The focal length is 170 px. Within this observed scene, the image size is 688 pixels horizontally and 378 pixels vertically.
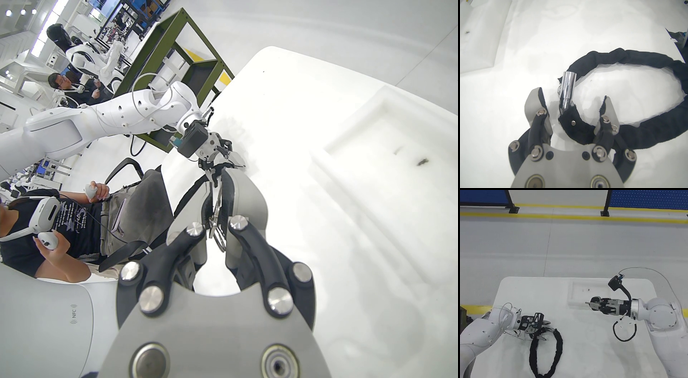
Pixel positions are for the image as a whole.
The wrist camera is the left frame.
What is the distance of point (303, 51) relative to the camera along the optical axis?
3.935 feet

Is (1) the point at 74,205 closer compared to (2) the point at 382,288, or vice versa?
(2) the point at 382,288

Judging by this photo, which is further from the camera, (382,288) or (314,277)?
(314,277)

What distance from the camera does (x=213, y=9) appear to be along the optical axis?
2627 mm

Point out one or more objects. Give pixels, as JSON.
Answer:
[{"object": "key", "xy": [215, 211]}]

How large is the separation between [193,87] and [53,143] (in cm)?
97.0

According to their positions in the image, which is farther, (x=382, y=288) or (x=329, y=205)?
(x=329, y=205)

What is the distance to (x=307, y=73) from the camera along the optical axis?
0.420 metres

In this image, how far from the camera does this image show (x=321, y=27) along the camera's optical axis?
3.857ft

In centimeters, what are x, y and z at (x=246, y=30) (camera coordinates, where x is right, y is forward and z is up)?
(28.0, 176.9, 167.3)

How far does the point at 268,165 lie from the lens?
408 mm

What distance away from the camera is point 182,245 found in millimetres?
82

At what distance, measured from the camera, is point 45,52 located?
2.998 metres

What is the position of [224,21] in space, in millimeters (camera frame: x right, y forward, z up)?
(38, 2181, 2187)

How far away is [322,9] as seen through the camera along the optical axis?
122.9 cm

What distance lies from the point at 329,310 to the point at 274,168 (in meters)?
0.279

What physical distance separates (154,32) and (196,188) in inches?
42.04

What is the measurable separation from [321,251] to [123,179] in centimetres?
258.7
